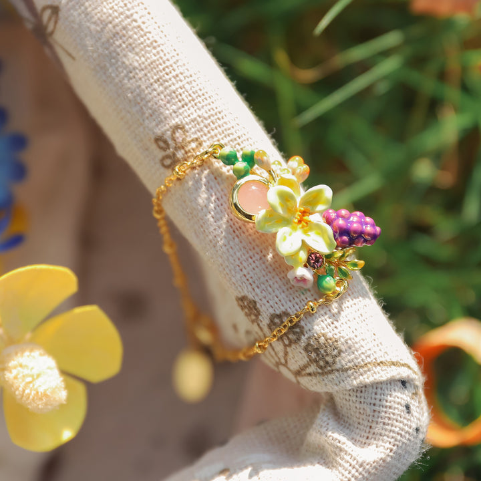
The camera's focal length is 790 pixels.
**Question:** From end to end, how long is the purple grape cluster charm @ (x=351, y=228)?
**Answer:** 0.5 inches.

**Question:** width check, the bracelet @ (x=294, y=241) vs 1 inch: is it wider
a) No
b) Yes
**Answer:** b

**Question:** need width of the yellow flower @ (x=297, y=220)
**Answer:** 0.7 inches.

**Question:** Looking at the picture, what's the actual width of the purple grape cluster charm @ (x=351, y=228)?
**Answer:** 0.3 inches.

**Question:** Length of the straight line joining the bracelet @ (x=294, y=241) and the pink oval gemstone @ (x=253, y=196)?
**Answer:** 0.5 inches.

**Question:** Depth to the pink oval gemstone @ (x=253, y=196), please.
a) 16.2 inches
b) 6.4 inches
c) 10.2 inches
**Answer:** b

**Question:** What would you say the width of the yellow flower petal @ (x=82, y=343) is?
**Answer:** 0.6 inches.

